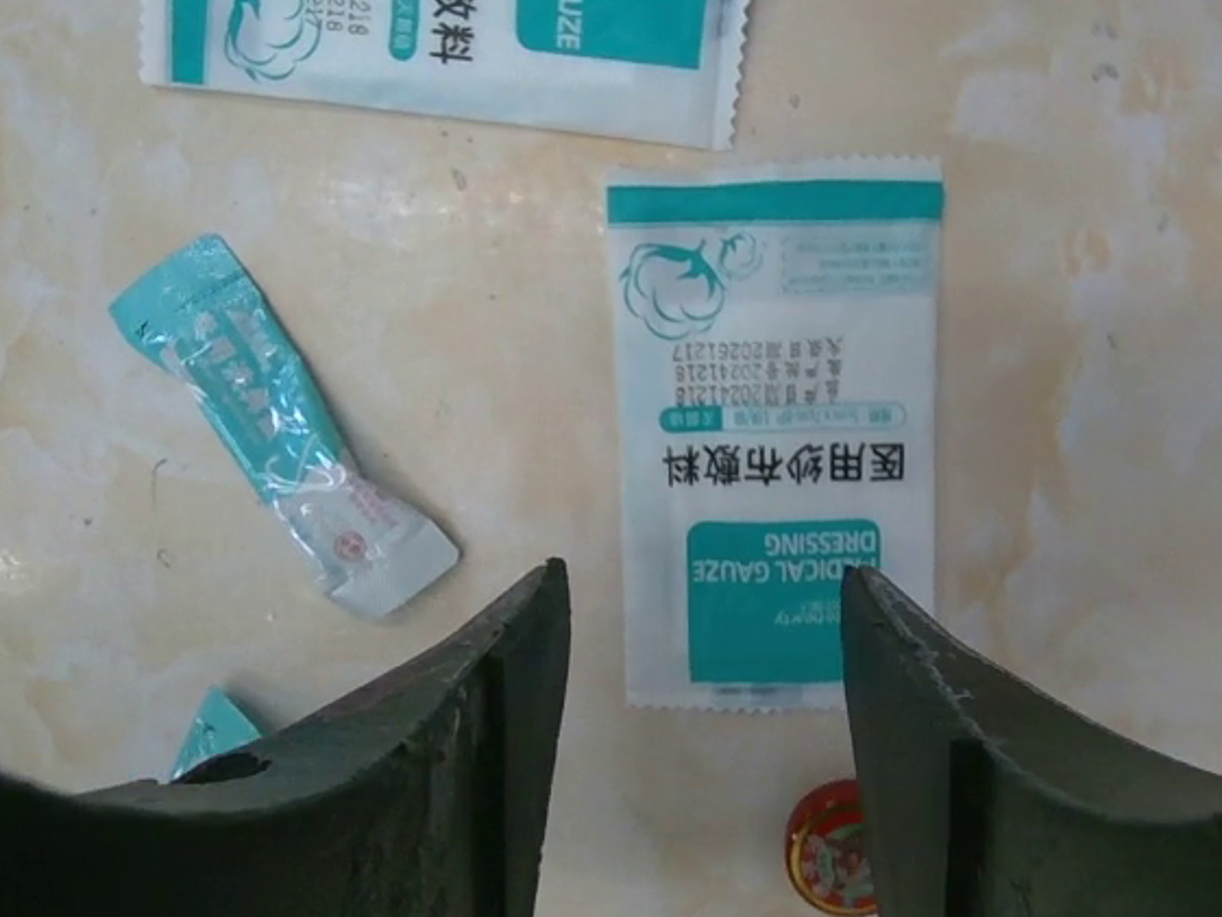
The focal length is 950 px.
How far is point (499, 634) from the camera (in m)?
0.112
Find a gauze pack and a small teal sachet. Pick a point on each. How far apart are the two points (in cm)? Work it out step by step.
Gauze pack: pixel (774, 438), depth: about 17.3 cm
Small teal sachet: pixel (273, 428), depth: about 16.8 cm
Difference in the image plane: about 9.0 cm
Depth difference = 17.3 - 16.8 = 0.5 cm
Distance = sqrt(difference in the image plane^2 + depth difference^2) = sqrt(9.0^2 + 0.5^2) = 9.0 cm
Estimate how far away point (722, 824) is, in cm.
18.7
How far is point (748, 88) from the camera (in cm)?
16.4
